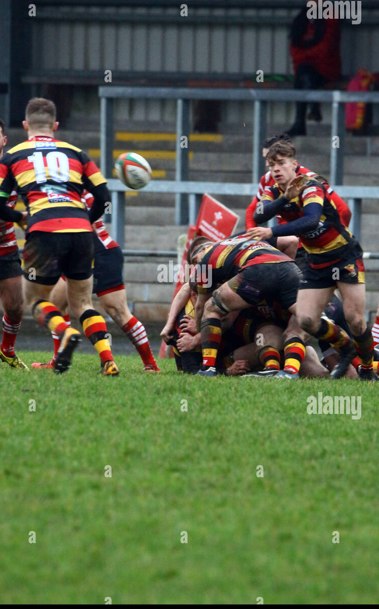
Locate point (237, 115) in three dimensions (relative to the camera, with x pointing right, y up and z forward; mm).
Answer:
(961, 3810, 39490)

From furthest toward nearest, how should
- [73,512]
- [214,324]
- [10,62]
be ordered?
1. [10,62]
2. [214,324]
3. [73,512]

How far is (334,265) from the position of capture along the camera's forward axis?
15.1 meters

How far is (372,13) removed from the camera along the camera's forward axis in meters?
38.5

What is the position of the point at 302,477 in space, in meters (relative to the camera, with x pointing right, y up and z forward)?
(0.55, -0.84, 9.49)

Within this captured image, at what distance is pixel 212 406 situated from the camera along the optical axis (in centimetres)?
1202

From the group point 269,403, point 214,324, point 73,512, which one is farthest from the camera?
point 214,324

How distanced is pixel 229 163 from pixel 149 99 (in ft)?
20.1

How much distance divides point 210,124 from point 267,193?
22005mm

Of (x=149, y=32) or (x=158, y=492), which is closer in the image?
(x=158, y=492)

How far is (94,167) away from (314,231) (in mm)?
1784

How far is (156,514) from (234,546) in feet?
2.21

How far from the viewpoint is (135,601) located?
6.80m

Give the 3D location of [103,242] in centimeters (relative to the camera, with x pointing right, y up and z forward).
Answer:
(-74, 53, 1672)

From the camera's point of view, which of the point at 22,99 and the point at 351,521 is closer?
the point at 351,521

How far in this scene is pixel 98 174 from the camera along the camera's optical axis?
14402 millimetres

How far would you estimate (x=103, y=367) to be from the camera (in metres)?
14.4

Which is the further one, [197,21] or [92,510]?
[197,21]

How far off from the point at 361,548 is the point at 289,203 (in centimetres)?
760

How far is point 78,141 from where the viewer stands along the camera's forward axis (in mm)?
37141

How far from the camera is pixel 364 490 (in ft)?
30.1

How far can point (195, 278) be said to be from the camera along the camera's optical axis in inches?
634

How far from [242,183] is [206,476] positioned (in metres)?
23.9
